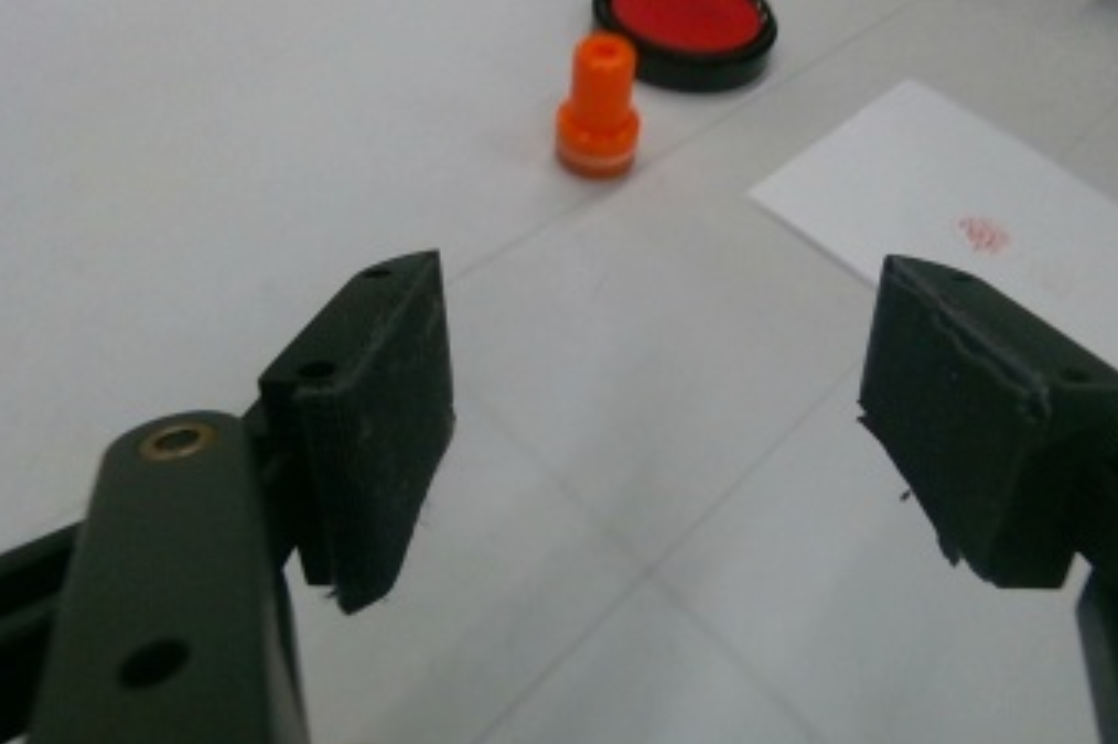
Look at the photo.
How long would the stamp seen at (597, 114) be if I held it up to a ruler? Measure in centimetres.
About 4.0 centimetres

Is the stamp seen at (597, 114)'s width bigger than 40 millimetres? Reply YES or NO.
NO

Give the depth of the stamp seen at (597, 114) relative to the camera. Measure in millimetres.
About 207 millimetres

